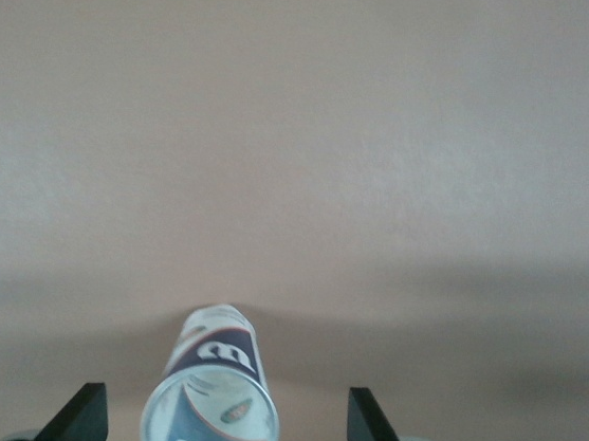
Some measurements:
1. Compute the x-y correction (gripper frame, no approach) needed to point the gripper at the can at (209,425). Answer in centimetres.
Go 1.8 cm left and 5.3 cm down.
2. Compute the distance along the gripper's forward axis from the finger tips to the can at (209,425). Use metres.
0.089 m or so.
